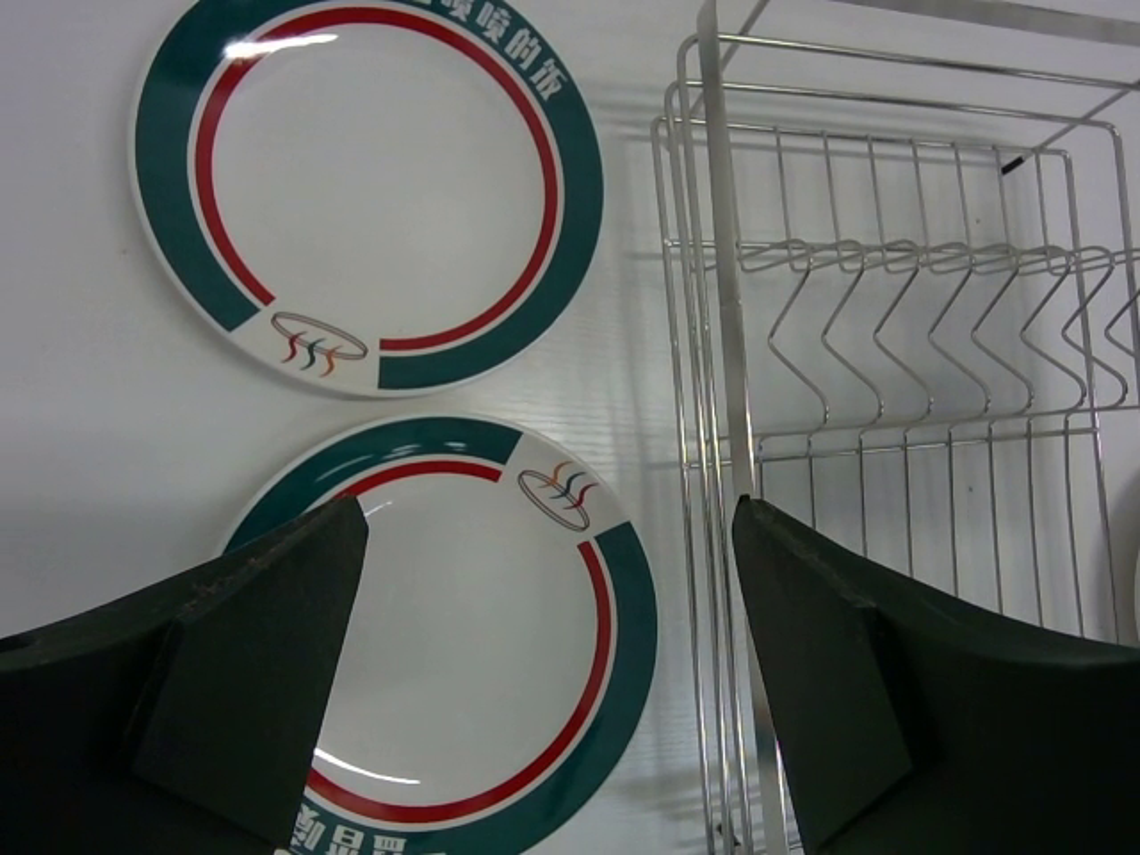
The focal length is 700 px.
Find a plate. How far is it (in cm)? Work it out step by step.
Pixel: (366, 179)
Edges: (136, 198), (601, 198)
Apparent size = 601 - 136 = 465 px
Actual size ≈ 19.9 cm
Distance = focal length · actual size / apparent size = 700 · 19.9 / 465 = 30.0 cm
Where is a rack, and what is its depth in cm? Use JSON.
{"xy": [900, 275], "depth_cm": 40.7}
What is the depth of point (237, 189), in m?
0.297
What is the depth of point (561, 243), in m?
0.335
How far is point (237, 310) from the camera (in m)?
0.288
